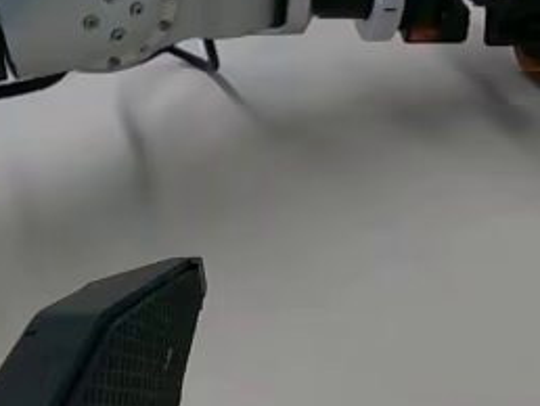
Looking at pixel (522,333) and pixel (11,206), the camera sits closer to pixel (522,333).
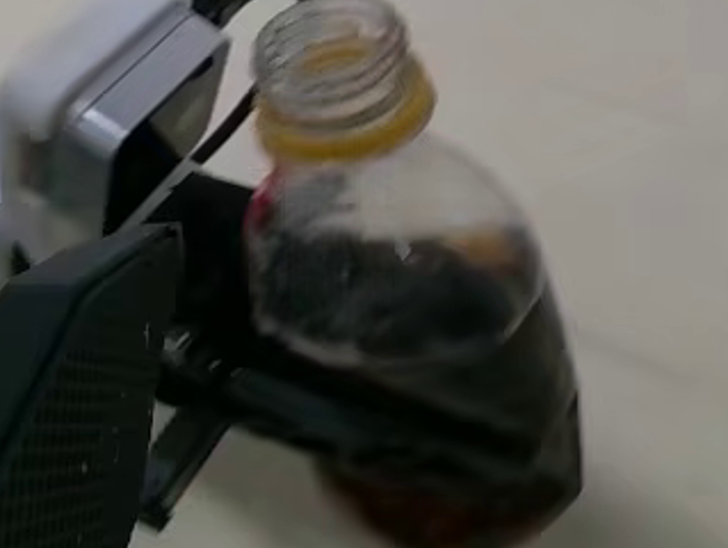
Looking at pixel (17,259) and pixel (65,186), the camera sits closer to pixel (65,186).
